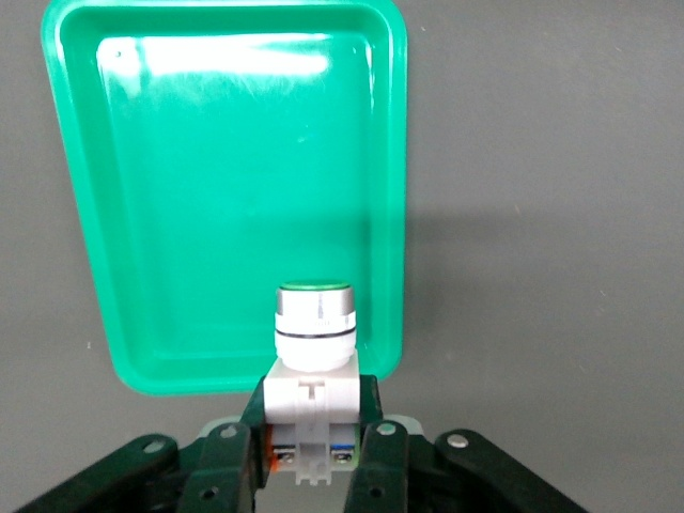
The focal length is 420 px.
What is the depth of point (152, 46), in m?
0.322
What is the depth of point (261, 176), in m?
0.357
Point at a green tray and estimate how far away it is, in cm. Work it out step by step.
Location: (233, 130)
Edge pixels: (76, 197), (404, 197)
Span in pixels = 404 - 76 = 328 px
True span ≈ 26.2 cm
Distance from the camera = focal length × true span / span in pixels = 420 × 26.2 / 328 = 33.5 cm
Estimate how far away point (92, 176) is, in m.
0.324
